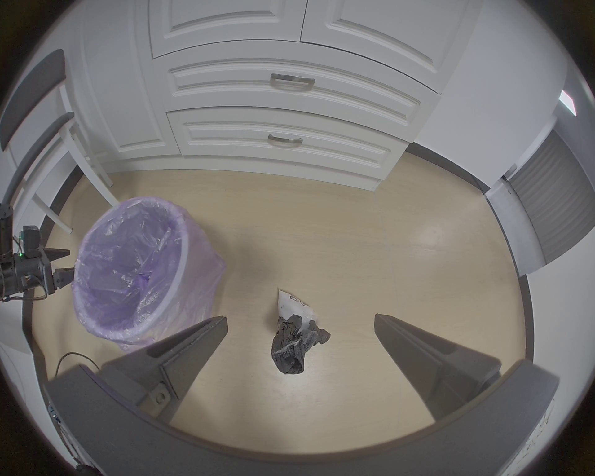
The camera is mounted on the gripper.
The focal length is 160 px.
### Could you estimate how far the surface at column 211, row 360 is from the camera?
about 302 millimeters

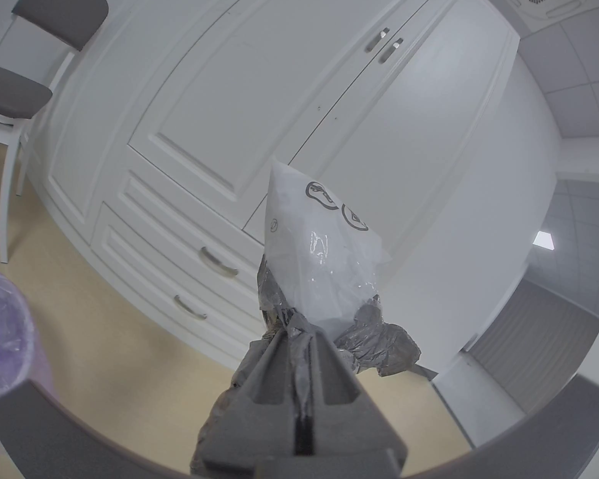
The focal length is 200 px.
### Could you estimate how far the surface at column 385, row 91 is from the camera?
about 388 millimeters

